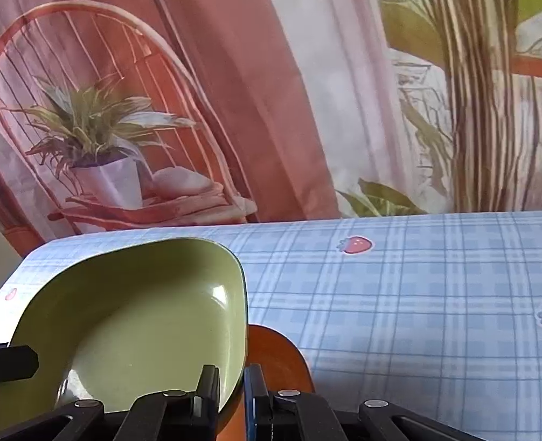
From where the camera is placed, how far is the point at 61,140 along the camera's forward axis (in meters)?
0.559

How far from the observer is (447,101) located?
1.154ft

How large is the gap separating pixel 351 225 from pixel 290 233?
60 millimetres

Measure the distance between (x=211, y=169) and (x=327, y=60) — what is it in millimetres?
217

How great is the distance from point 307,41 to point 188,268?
0.264 metres

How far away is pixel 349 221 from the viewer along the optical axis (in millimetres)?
401

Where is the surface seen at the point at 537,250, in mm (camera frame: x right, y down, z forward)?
(220, 16, 278)

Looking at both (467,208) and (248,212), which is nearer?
(467,208)

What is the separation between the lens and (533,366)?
0.207 m

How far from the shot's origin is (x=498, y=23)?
0.278 metres

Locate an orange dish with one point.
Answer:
(277,362)

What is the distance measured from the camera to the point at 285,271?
35.1 centimetres

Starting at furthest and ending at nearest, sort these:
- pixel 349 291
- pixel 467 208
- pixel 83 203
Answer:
pixel 83 203
pixel 467 208
pixel 349 291

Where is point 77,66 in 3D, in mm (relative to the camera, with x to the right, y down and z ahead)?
(-241, -209, 453)

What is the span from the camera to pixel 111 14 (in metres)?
0.390

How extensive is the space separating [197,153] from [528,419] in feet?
1.484

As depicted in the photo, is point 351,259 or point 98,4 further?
point 98,4

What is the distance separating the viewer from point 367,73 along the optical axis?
1.209ft
